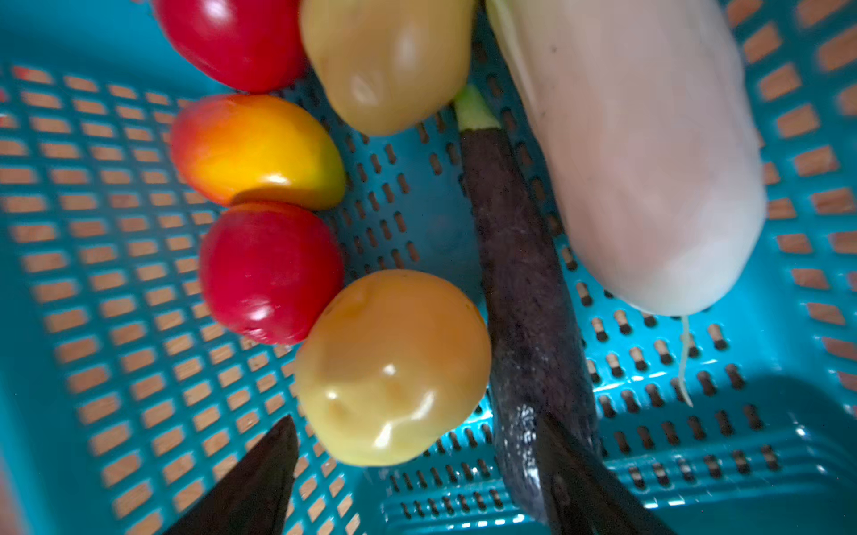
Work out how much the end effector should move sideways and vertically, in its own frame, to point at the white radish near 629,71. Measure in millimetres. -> Right: 54 millimetres; up: 93 millimetres
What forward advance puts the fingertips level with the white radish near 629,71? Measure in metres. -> About 0.023 metres
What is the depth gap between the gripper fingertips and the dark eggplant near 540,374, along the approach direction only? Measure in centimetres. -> About 1.1 centimetres
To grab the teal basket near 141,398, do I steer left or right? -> Left
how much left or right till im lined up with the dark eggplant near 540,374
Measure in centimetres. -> Right: 4.2 centimetres
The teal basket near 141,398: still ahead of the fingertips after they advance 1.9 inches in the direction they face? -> Nope
